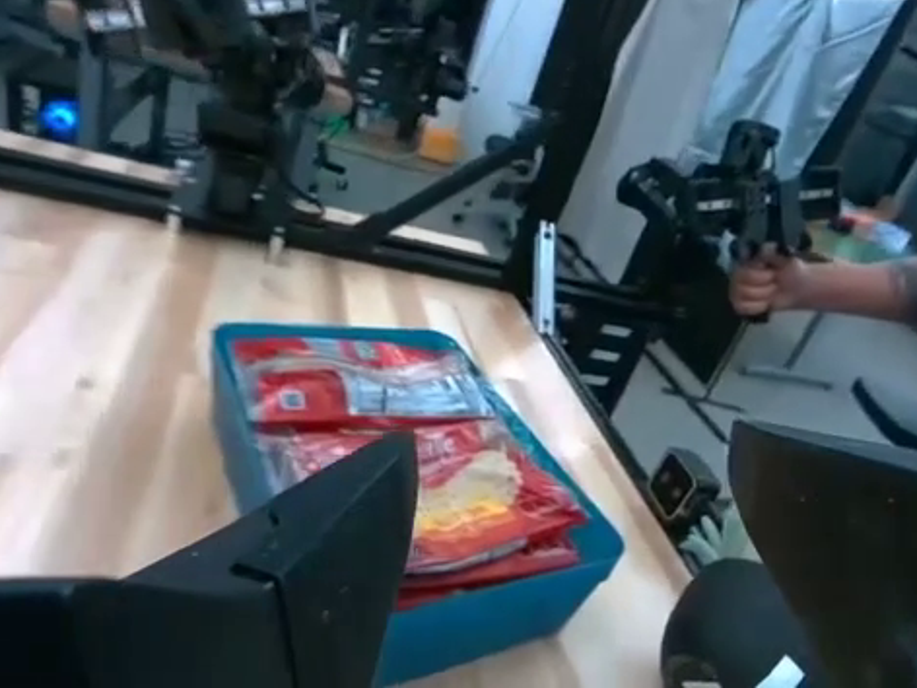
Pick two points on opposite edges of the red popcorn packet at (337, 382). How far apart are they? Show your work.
Real size: about 15.7 cm
Edges: (239, 382), (476, 382)
Apparent size = 476 - 239 = 237 px
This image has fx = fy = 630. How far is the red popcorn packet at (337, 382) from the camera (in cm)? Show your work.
Distance = focal length * real size / apparent size = 630 * 15.7 / 237 = 41.7 cm
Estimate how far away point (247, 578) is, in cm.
6.2
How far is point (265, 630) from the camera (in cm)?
6.2
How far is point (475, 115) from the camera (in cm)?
369.2
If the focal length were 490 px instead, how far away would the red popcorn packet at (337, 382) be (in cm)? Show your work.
Distance = focal length * real size / apparent size = 490 * 15.7 / 237 = 32.5 cm
